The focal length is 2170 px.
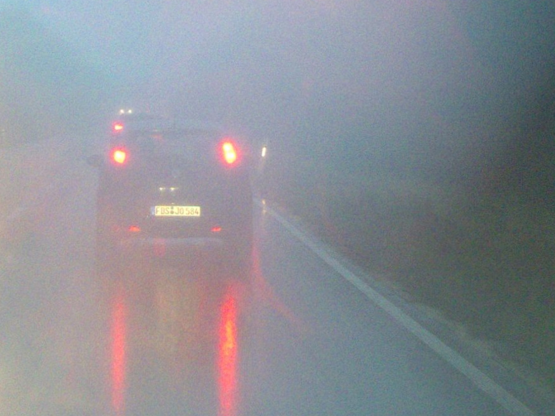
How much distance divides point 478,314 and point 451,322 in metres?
0.21

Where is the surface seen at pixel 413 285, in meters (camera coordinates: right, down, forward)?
(1.20, 0.68, 19.34)

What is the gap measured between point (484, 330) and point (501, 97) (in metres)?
26.1

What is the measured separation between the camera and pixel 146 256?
22018 millimetres

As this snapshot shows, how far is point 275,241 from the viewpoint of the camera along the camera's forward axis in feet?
71.9

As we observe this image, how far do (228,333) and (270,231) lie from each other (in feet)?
3.65

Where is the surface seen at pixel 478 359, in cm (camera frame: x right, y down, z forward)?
(123, 92, 1338)

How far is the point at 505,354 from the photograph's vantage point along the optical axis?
1446 centimetres

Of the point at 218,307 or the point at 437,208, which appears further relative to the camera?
the point at 437,208

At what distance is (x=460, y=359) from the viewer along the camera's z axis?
13.8 metres

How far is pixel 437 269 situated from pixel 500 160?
64.7ft

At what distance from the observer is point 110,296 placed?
2176 centimetres

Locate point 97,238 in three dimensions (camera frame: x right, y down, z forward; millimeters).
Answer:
(-1821, 306, 21916)

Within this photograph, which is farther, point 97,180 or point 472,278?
point 97,180

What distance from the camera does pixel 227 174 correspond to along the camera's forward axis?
22.1 m

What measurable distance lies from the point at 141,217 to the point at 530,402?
10795 millimetres

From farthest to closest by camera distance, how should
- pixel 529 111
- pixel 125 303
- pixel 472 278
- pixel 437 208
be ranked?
pixel 529 111
pixel 437 208
pixel 125 303
pixel 472 278

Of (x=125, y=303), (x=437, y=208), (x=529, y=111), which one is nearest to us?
(x=125, y=303)

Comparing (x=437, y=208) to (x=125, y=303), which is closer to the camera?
(x=125, y=303)

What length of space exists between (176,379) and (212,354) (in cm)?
44

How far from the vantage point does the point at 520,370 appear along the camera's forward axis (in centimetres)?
1343

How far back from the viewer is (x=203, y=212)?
2205 centimetres

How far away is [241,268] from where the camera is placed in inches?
869
